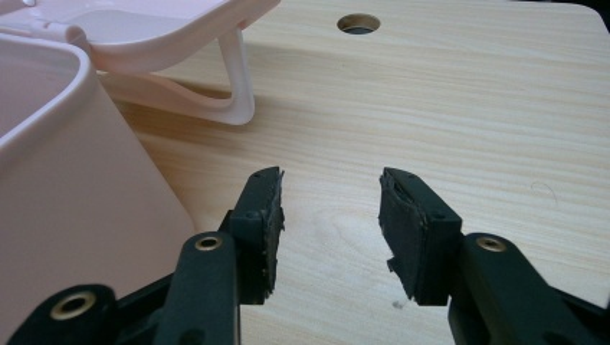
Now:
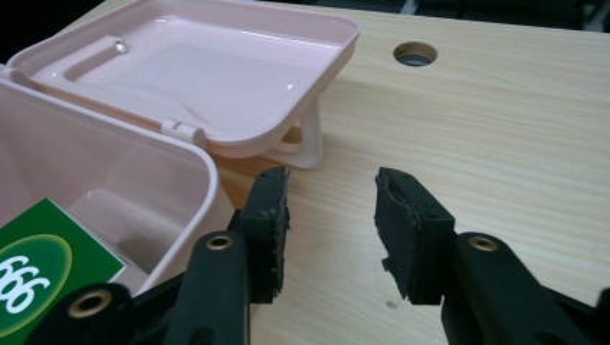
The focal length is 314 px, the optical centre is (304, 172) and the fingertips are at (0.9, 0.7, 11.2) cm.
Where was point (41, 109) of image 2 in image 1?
out of view
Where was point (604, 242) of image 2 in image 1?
[543, 176]
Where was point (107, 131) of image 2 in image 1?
out of view
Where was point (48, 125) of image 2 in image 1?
out of view
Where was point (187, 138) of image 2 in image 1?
[60, 36]
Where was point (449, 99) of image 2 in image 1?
[391, 61]
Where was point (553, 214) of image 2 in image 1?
[493, 156]
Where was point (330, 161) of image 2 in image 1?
[269, 121]
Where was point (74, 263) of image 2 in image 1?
out of view
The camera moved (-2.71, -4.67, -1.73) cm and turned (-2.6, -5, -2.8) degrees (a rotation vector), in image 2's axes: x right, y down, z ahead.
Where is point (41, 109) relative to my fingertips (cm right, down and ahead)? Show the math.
Match in image 1: out of view, so can't triangulate
Estimated depth ≈ 19.0 cm
Right of the camera ≈ -16.1 cm
Down from the camera ≈ -3.8 cm
From the fingertips = (right, down, depth) - fingertips = (-16.1, -3.8, 19.0) - (0.9, 0.7, 11.2) = (-17.0, -4.5, 7.8) cm
Between the fingers? no
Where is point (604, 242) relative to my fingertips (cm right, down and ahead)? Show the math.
Match in image 1: (543, 176)
Lens distortion: small
Corrected for the turn = (543, 176) rotated by (2.6, 5, 2.8) degrees = (589, 175)
Disparity in y = 175 - 242 = -67 px
Pixels from centre = 175 - 172 = 3 px
Depth = (focal length * move down - pixels from centre * move ahead) / disparity = (314 * (-4.67) - 3 * (-1.73)) / (-67) = (-1466.38 - (-5.19)) / (-67) = -1461.19 / (-67) = 21.8 cm
Right of the camera ≈ 21.0 cm
Down from the camera ≈ 4.9 cm
From the fingertips = (right, down, depth) - fingertips = (21.0, 4.9, 21.8) - (0.9, 0.7, 11.2) = (20.1, 4.2, 10.6) cm
Between the fingers? no
